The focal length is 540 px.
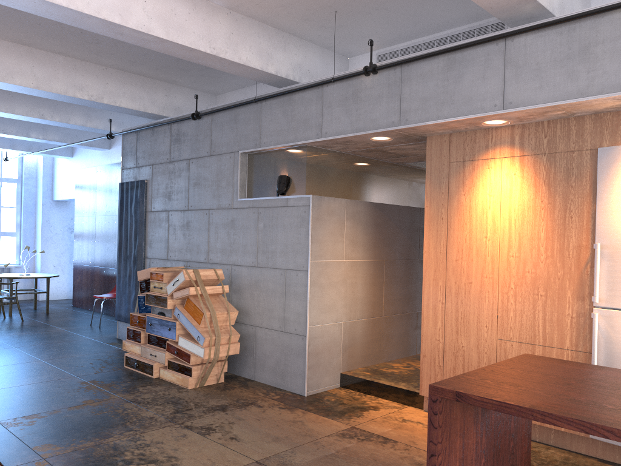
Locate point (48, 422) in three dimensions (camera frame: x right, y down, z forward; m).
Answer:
(-2.50, 1.56, 4.71)

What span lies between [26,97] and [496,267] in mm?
7548

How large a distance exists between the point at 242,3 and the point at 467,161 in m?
2.68

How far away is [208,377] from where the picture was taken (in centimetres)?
605

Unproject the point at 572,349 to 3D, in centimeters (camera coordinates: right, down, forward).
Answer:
(193, 84, 433)

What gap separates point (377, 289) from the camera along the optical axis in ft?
21.6

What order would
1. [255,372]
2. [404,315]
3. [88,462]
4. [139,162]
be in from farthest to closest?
1. [139,162]
2. [404,315]
3. [255,372]
4. [88,462]

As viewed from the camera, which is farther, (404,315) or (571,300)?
(404,315)

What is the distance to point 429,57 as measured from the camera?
4.62 metres

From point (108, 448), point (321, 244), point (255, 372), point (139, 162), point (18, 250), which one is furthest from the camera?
point (18, 250)

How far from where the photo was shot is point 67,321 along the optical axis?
10248 millimetres

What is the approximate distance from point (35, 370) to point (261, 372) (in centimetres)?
279

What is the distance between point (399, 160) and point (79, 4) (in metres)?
3.95

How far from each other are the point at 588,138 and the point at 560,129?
240mm

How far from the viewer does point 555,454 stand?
14.1 feet

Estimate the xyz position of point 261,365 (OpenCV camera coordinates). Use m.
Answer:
(-0.84, 1.40, 6.22)

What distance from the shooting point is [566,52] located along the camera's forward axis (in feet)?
12.9

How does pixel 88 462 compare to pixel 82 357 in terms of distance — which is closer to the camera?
pixel 88 462

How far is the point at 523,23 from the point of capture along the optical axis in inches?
172

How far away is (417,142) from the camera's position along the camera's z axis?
5.65 meters

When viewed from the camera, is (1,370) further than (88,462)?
Yes

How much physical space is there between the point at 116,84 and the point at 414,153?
4.31 meters

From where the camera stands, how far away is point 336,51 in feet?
21.4
